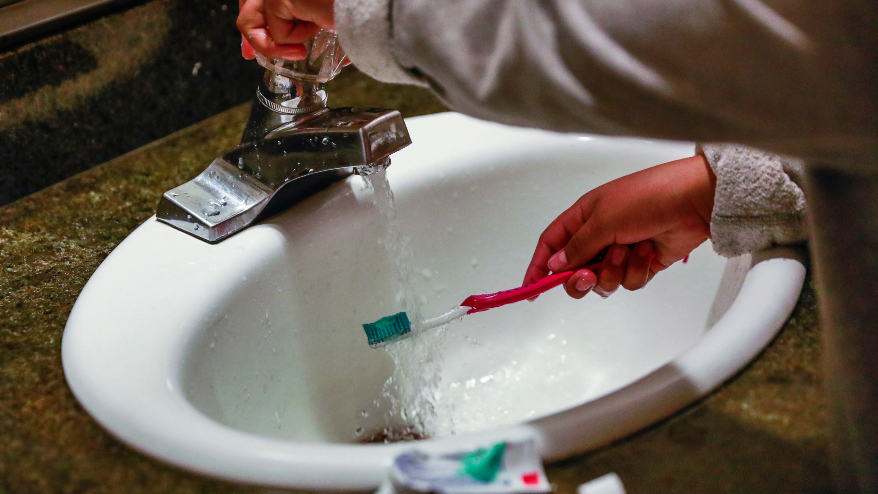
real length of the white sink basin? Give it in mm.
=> 450
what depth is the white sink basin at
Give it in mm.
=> 673
